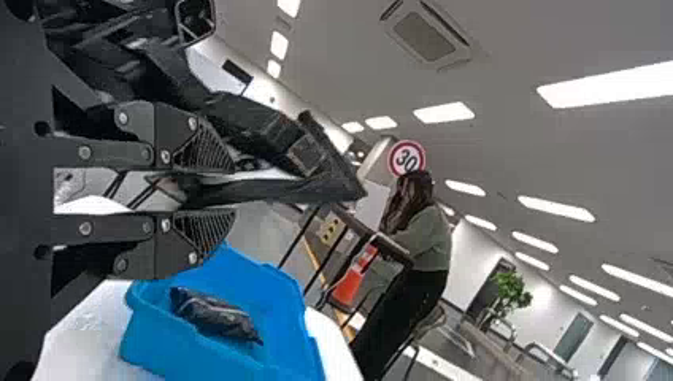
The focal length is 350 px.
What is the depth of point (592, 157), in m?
3.386
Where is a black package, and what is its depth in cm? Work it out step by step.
Pixel: (218, 318)
Opposite edges: (171, 303), (257, 331)
Apparent span = √((257 − 171)² + (331 − 303)²) = 90 px
True span ≈ 12.3 cm
Distance = focal length × true span ÷ apparent span = 350 × 12.3 ÷ 90 = 47.8 cm
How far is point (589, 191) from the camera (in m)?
3.920
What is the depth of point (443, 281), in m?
2.043
